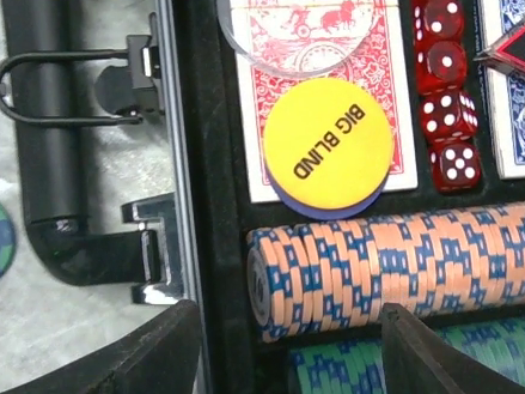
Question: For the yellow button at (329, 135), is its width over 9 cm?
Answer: no

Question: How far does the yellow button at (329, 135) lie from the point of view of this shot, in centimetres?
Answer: Around 18.7 cm.

